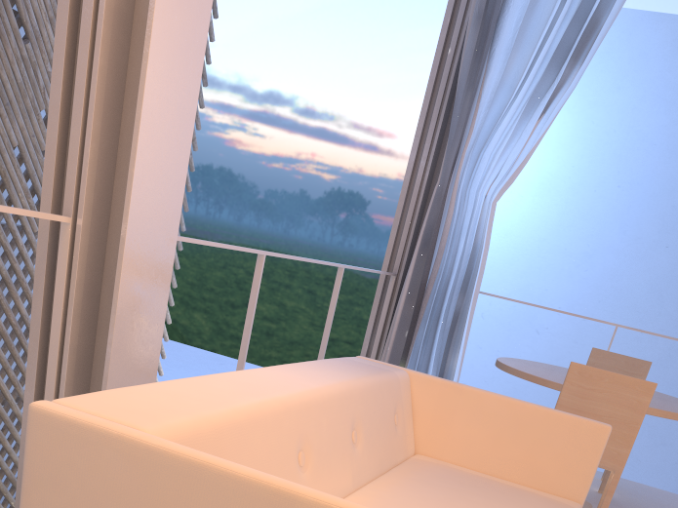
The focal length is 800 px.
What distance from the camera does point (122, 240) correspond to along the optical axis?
50.4 inches

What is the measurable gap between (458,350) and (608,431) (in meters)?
1.51

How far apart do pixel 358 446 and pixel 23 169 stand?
4713 millimetres

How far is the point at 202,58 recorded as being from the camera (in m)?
1.41

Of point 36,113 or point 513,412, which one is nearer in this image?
point 513,412

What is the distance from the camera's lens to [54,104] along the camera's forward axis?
52.1 inches

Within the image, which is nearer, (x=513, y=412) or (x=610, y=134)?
(x=513, y=412)

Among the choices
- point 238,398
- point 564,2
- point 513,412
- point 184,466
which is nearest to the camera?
point 184,466

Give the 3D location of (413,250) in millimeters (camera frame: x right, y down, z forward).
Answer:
(261, -3, 3108)

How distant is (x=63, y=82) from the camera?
1324 mm

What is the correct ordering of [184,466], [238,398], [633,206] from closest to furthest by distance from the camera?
1. [184,466]
2. [238,398]
3. [633,206]

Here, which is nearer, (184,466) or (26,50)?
(184,466)

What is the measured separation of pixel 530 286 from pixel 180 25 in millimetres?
8039

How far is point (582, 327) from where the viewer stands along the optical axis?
8.83 meters

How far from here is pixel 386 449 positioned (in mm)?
1380

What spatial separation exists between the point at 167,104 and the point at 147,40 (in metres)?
0.09

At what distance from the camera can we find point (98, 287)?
1.36 metres

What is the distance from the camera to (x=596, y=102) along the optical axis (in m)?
9.01

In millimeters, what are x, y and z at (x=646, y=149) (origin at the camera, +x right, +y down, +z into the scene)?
(2885, -856, 8821)

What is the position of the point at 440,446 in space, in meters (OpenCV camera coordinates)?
(0.20, 0.35, 1.55)

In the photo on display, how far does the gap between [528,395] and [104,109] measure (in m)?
8.15

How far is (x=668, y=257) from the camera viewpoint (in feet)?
28.4

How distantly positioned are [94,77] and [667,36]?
839 centimetres
